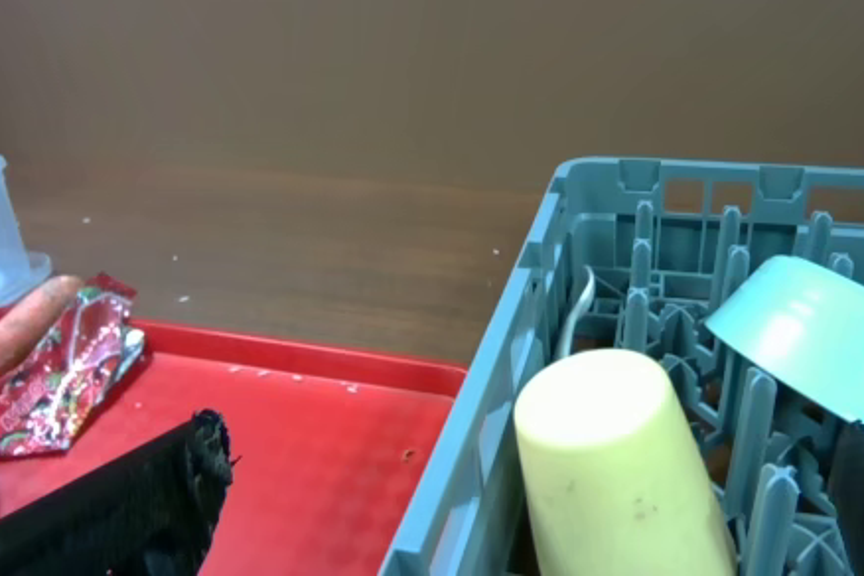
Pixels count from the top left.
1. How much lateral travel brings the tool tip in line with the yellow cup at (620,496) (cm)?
Probably 2.9 cm to the right.
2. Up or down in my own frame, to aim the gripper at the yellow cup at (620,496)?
Move down.
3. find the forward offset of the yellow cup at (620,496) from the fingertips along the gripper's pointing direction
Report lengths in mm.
About 78 mm along the axis.
